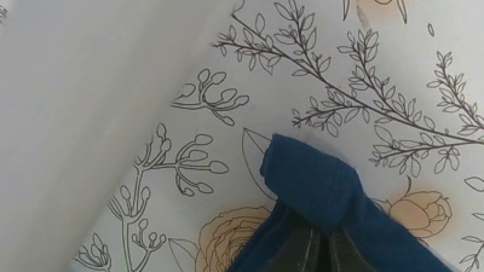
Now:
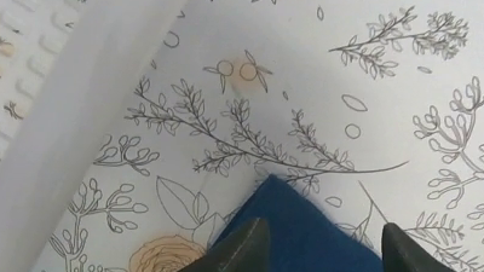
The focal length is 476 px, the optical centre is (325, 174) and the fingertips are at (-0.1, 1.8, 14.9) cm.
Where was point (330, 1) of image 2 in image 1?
out of view
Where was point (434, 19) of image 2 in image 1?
out of view
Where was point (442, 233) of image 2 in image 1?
out of view
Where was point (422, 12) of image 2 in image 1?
out of view
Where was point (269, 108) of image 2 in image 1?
[405, 46]
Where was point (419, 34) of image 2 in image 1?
out of view
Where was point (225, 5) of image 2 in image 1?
out of view
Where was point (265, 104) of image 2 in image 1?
[401, 41]
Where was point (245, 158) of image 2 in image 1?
[363, 114]
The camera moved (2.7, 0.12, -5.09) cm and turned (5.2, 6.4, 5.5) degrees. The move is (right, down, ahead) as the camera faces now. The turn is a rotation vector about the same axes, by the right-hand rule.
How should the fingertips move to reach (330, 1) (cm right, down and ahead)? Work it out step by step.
In image 1: out of view, so can't triangulate
Depth ≈ 18.3 cm
Right of the camera = (x - centre x) * depth / focal length = (330 - 325) * 18.3 / 476 = 0.2 cm
Down from the camera = (y - centre y) * depth / focal length = (1 - 174) * 18.3 / 476 = -6.7 cm
Offset = (right, down, depth) - fingertips = (0.2, -6.7, 18.3) - (-0.1, 1.8, 14.9) = (0.3, -8.5, 3.4) cm
Is that point where the fingertips would close? no
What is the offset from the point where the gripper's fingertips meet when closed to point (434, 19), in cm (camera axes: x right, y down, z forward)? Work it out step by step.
In image 1: out of view, so can't triangulate
Depth ≈ 18.8 cm
Right of the camera = (x - centre x) * depth / focal length = (434 - 325) * 18.8 / 476 = 4.3 cm
Down from the camera = (y - centre y) * depth / focal length = (19 - 174) * 18.8 / 476 = -6.1 cm
Offset = (right, down, depth) - fingertips = (4.3, -6.1, 18.8) - (-0.1, 1.8, 14.9) = (4.4, -7.9, 3.9) cm
Is that point where the fingertips would close? no
